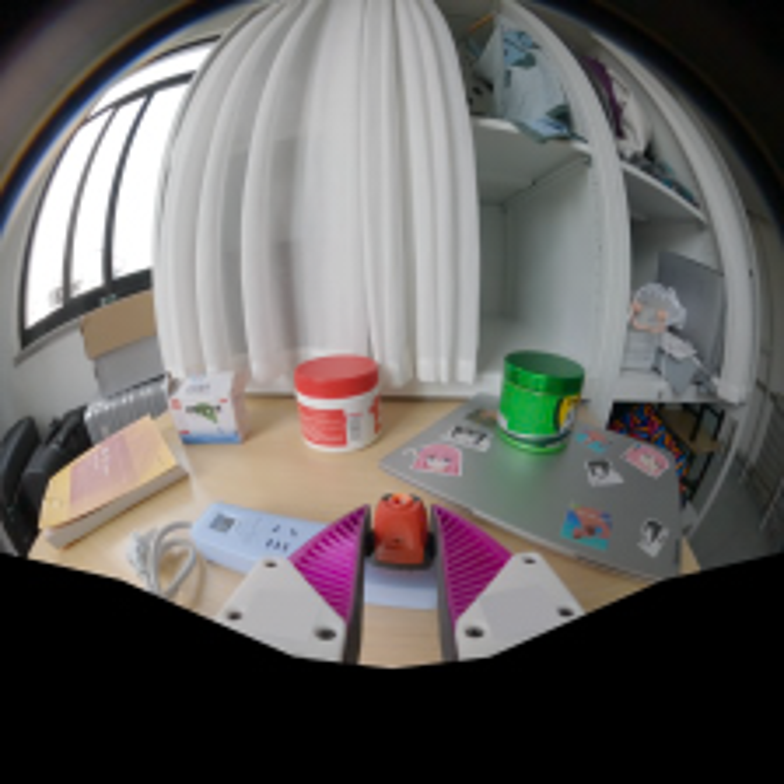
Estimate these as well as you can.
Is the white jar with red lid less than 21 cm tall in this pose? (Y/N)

Y

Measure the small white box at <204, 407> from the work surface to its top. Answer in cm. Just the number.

8.1

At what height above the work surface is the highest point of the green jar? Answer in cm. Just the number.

10.1

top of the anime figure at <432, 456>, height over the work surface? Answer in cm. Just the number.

1.6

